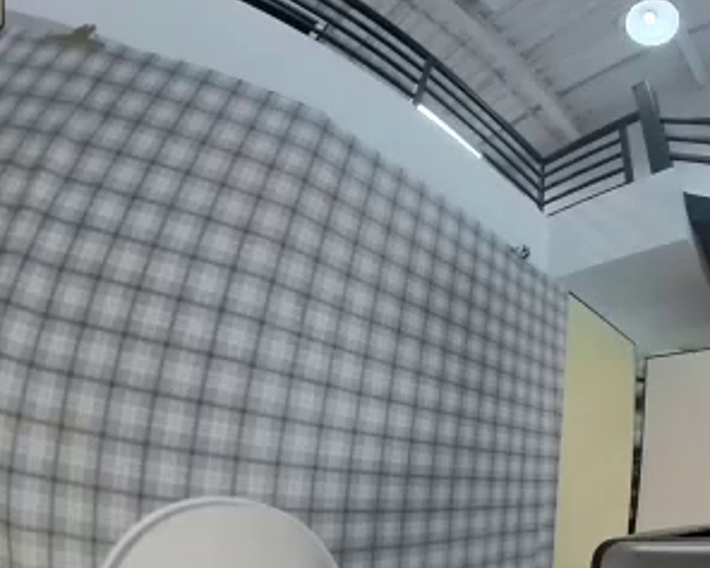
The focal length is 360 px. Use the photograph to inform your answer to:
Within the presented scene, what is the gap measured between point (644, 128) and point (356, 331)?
275.5 centimetres

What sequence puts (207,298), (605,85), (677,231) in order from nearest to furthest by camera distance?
(207,298) < (677,231) < (605,85)

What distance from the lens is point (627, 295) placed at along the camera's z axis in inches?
82.65

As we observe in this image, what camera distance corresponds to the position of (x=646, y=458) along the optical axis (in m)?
1.232

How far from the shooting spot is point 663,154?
1.920 m

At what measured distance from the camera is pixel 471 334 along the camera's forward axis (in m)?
0.948

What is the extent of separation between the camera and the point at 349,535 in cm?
62.5

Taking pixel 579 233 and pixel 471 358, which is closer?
pixel 471 358

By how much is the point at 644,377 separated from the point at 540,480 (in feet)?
3.633

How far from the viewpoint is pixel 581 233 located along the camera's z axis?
2.226 m

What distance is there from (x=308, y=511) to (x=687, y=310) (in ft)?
9.327

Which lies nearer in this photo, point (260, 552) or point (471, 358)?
point (260, 552)

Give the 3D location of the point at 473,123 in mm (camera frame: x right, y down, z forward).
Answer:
(801, -1234, 2660)

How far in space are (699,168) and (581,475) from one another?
2192mm

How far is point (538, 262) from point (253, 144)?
204.9cm

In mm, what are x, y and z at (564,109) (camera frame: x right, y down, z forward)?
(1881, -1860, 3214)

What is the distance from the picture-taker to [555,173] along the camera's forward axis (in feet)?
9.174

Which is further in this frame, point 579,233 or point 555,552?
point 579,233

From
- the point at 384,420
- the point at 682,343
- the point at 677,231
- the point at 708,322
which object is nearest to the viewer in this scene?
the point at 384,420

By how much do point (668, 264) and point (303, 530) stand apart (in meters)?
2.434

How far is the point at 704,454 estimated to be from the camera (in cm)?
100.1

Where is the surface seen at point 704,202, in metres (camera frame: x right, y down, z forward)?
(2.053, -0.694, 1.654)

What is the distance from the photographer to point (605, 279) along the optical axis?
2.068 m
